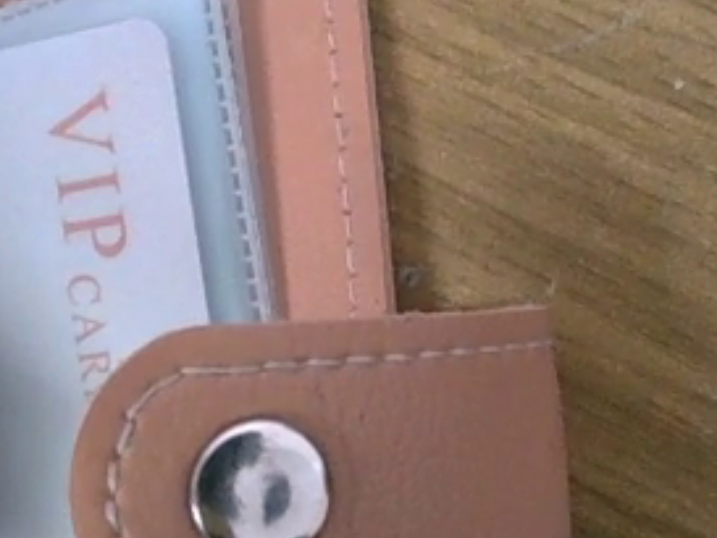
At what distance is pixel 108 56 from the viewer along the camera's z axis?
96 millimetres

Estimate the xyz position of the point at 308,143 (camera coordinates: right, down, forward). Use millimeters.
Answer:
(-5, -12, 95)

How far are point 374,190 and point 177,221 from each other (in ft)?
0.060

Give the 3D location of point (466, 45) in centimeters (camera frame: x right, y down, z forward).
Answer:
(1.0, -2.0, 9.6)

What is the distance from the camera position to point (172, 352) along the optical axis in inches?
2.59

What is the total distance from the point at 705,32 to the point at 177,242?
0.162 ft

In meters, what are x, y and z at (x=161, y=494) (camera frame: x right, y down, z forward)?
(-0.013, 0.014, 0.065)

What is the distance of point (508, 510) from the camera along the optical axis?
0.242 feet

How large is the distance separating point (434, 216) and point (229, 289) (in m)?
0.020

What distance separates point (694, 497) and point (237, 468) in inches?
1.75

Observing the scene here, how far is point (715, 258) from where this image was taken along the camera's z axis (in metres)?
0.089

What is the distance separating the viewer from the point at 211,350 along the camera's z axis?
6.6cm

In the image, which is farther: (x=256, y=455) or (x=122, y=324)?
(x=122, y=324)

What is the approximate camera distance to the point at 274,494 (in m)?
0.067

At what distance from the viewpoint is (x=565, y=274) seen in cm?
9.3

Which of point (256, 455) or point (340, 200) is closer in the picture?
point (256, 455)

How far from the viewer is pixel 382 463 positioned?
6.9 cm

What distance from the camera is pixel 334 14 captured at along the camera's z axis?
0.316 ft

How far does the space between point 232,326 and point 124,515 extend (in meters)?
0.014
